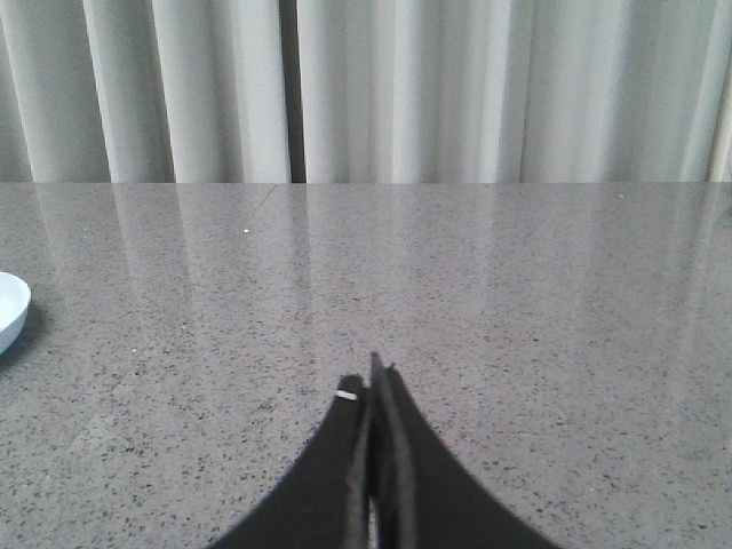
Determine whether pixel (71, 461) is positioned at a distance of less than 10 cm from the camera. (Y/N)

N

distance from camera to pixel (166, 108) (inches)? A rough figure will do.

~28 in

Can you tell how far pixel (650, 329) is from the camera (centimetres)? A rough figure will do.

~36 cm

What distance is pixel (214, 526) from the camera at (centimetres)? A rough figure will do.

~22 cm

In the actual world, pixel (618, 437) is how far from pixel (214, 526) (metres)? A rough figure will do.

~0.18 m

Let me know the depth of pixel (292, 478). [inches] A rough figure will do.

~3 in

